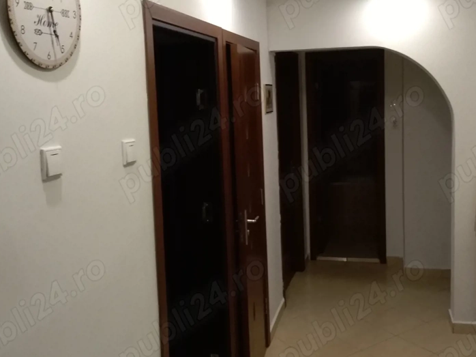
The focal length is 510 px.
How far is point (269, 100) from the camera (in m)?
3.619
